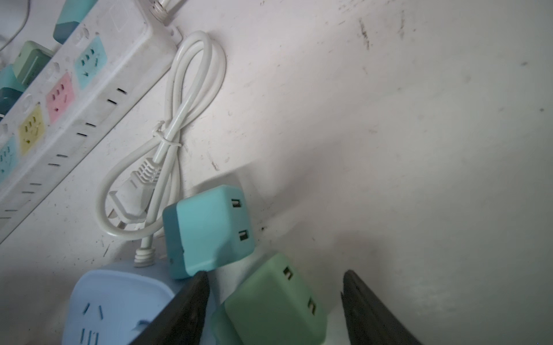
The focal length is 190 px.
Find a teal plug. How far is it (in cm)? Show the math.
Position in the image: (206, 230)
Edges: (165, 243), (248, 217)
Size in pixels = √((248 − 165)² + (243 − 217)²) = 87 px
True size ≈ 5.0 cm
Distance = focal length × true size ÷ size in pixels = 190 × 5.0 ÷ 87 = 10.9 cm
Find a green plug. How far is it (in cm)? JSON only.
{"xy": [269, 305], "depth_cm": 9.1}
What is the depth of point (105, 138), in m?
0.19
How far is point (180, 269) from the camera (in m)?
0.11
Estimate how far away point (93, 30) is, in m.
0.17
